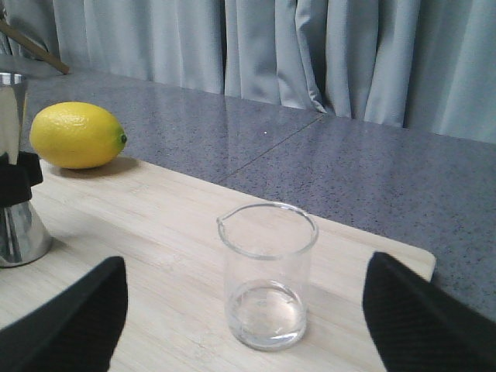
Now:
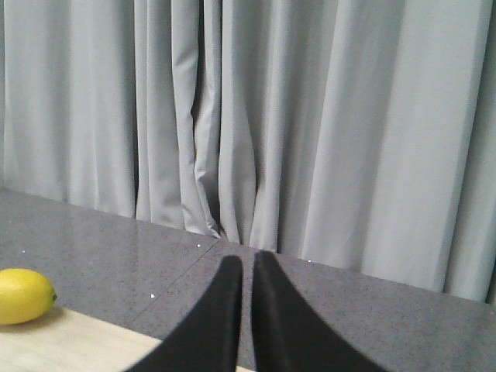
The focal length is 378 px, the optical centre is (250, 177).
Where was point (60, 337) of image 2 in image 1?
[132, 185]
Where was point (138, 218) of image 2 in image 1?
[227, 94]
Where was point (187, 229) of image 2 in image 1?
[284, 104]
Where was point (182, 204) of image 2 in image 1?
[278, 70]
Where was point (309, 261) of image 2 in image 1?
[452, 136]
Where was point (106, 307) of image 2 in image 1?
[189, 167]
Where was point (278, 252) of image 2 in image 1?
[405, 127]
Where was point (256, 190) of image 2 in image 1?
[378, 42]
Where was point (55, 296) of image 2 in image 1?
[124, 138]
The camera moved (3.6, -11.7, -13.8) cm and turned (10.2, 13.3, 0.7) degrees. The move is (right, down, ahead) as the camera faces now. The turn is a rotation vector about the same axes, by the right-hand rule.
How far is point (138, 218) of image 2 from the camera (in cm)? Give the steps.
In image 1: (227, 94)
Lens distortion: small
Corrected for the turn = (227, 94) rotated by (-10.2, -13.3, -0.7) degrees = (137, 162)
Disparity in y = 162 - 218 = -56 px
Pixels from centre = 162 - 177 = -15 px
Depth = (focal length * move down - pixels from centre * move ahead) / disparity = (378 * (-11.7) - (-15) * (-13.8)) / (-56) = (-4422.6 - 207) / (-56) = -4629.6 / (-56) = 82.7 cm
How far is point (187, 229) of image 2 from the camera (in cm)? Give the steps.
In image 1: (284, 104)
Lens distortion: small
Corrected for the turn = (284, 104) rotated by (-10.2, -13.3, -0.7) degrees = (195, 172)
Disparity in y = 172 - 229 = -57 px
Pixels from centre = 172 - 177 = -5 px
Depth = (focal length * move down - pixels from centre * move ahead) / disparity = (378 * (-11.7) - (-5) * (-13.8)) / (-57) = (-4422.6 - 69) / (-57) = -4491.6 / (-57) = 78.8 cm
